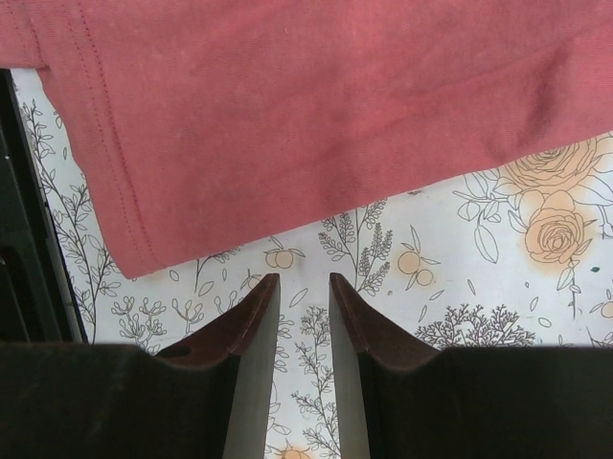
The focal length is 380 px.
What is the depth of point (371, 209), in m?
0.174
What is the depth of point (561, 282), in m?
0.178
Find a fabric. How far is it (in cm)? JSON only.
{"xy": [231, 123], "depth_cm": 16.5}
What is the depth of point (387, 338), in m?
0.083
